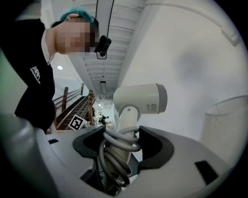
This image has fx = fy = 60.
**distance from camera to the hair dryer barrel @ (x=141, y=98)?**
12.4 centimetres

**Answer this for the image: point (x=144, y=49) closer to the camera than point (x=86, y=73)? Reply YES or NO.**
YES

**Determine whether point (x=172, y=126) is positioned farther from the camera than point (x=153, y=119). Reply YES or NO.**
NO

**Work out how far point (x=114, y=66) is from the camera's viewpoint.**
174.6 centimetres

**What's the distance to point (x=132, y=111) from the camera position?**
12.0 centimetres

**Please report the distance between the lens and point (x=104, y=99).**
456.1 centimetres

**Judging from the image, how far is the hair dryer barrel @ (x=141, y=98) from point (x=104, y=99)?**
471.9 centimetres

